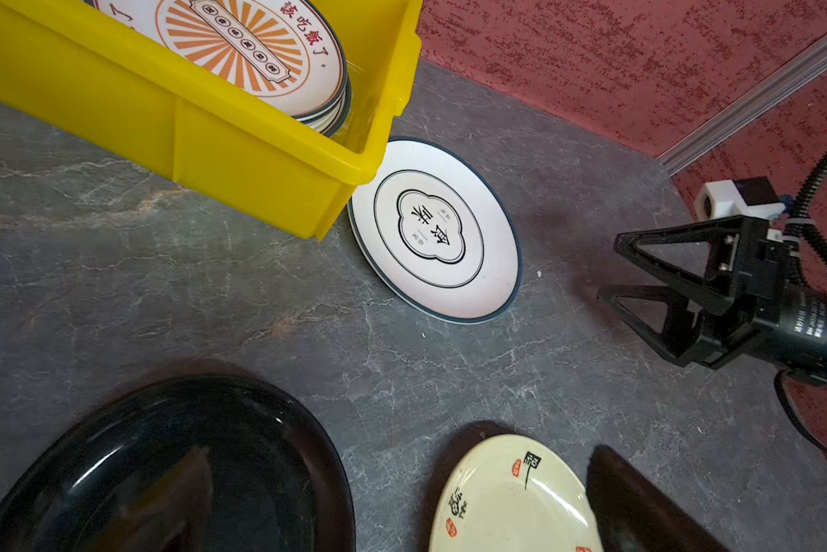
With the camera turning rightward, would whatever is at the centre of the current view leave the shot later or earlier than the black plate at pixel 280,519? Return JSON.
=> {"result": "later"}
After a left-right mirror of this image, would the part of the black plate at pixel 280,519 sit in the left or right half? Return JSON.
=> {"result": "right"}
